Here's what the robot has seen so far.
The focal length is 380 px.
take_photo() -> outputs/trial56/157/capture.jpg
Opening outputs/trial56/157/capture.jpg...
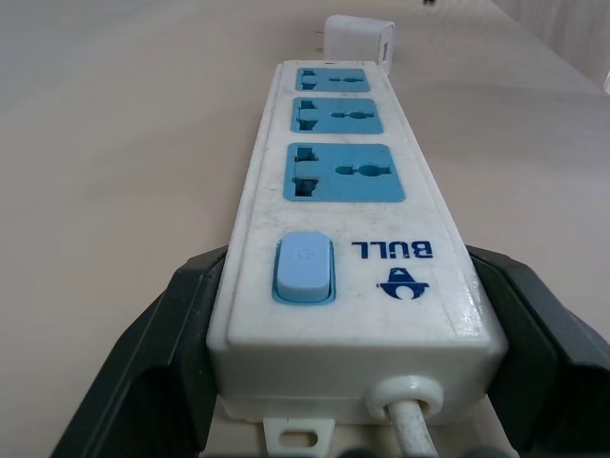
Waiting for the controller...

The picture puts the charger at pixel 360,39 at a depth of 25.0 centimeters.
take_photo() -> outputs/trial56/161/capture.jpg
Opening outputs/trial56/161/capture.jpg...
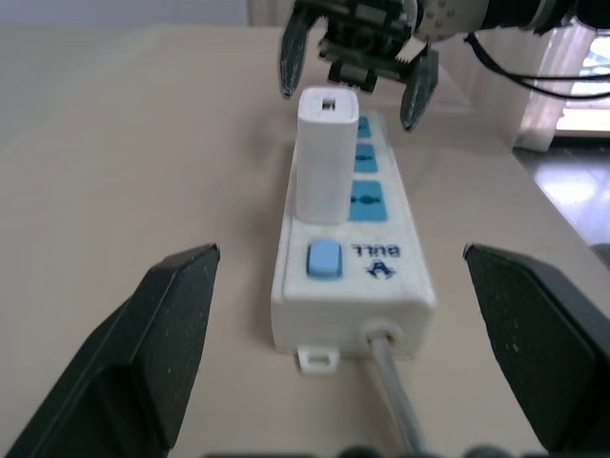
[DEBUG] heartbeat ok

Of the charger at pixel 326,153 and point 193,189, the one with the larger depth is point 193,189.
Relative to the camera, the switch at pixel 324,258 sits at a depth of 13.7 centimeters.
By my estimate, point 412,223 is 15.9 centimeters from the camera.
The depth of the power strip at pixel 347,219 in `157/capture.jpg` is 9.3 centimeters.
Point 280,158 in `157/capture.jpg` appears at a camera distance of 11.9 centimeters.
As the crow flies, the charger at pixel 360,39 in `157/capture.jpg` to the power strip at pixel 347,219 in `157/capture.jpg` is 20.2 centimeters.
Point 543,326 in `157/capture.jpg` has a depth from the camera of 6.1 centimeters.
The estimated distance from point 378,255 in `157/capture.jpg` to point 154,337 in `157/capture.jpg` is 4.8 centimeters.
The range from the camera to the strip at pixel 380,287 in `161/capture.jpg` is 13.1 centimeters.
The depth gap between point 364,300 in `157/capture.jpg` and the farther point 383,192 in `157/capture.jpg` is 2.9 centimeters.
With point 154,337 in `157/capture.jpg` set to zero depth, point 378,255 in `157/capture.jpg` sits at 2.1 centimeters.
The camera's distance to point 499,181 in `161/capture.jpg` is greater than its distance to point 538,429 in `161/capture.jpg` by 18.3 centimeters.
